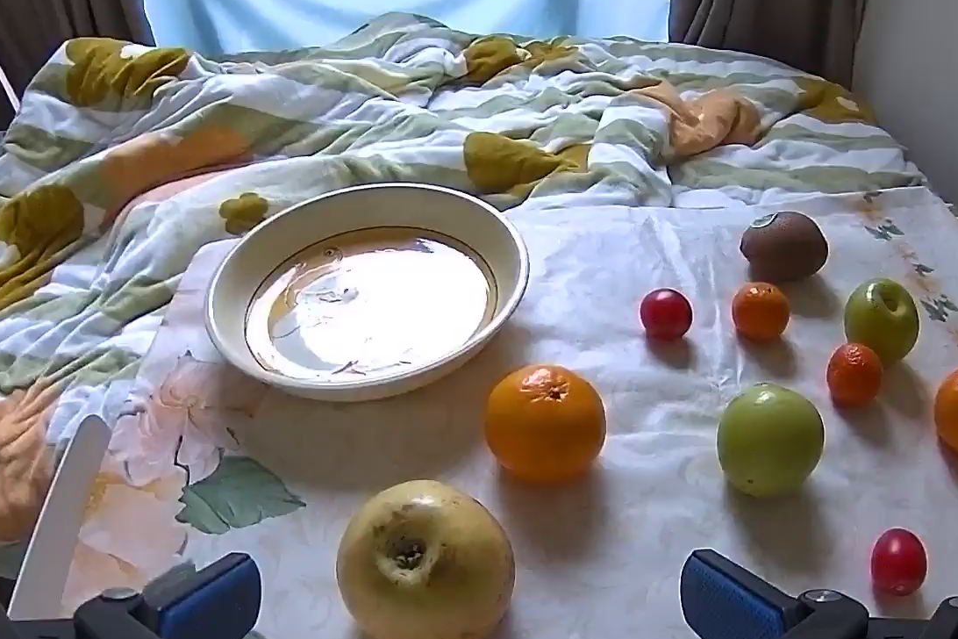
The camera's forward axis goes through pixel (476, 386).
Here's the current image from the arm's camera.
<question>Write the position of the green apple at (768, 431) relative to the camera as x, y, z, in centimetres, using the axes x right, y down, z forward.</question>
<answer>(13.8, 1.0, 28.0)</answer>
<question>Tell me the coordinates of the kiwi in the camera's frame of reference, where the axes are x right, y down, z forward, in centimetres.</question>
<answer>(21.0, -11.0, 39.3)</answer>
